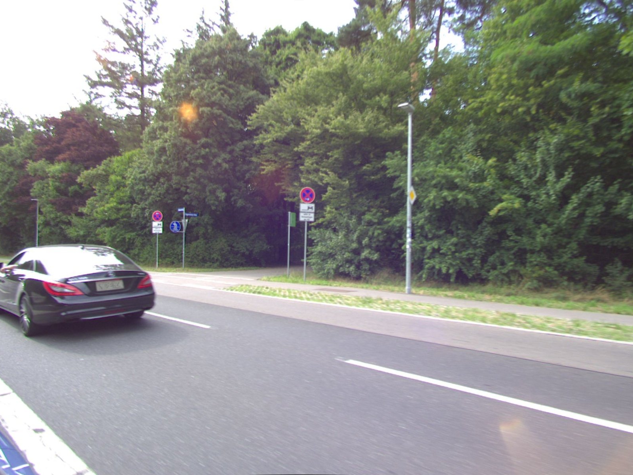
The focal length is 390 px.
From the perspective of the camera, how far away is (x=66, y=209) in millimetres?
32701

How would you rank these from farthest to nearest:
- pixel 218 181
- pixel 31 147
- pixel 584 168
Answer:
pixel 31 147, pixel 218 181, pixel 584 168

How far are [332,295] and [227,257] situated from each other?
15.5 meters

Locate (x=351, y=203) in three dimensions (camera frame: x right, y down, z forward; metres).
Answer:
(1.48, -1.38, 16.67)

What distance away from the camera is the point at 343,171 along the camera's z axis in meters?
17.0

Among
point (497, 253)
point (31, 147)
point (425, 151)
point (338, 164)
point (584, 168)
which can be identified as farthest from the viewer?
point (31, 147)

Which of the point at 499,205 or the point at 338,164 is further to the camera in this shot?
the point at 338,164

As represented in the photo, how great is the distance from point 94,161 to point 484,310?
34349 mm

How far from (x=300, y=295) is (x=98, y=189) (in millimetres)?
24643

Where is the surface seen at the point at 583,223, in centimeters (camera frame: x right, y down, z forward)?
(811, -41, 1231)

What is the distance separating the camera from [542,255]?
1201 cm

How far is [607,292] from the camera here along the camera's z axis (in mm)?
10954

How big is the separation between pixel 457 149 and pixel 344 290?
20.6 feet

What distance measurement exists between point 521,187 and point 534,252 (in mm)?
2007

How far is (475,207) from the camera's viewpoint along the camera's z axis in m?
12.2

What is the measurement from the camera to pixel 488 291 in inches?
478

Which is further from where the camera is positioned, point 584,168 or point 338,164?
point 338,164

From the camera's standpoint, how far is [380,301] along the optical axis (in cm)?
994

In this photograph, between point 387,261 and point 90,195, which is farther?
point 90,195

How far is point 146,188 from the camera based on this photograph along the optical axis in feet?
80.0

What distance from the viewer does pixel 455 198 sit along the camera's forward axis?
12.5 meters

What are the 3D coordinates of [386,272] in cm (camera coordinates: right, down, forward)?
(264, 128, 1504)

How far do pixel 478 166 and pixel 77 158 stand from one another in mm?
32915
